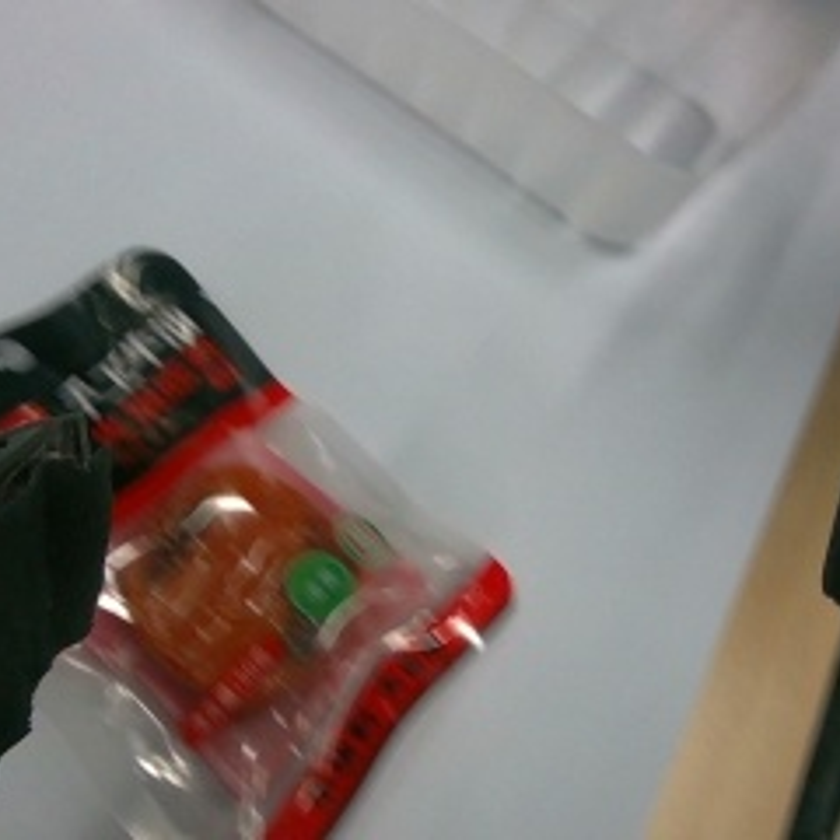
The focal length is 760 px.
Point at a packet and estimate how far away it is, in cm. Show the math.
Pixel: (295, 600)
Edges: (46, 309), (366, 774)
Size in the image = sqrt((366 - 46)**2 + (774 - 309)**2) = 564 px
Real size ~ 15.1 cm
Depth = focal length * real size / size in the image = 760 * 15.1 / 564 = 20.3 cm
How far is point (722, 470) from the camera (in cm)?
27.2
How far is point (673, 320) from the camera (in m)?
0.298
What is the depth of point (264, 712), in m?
0.183
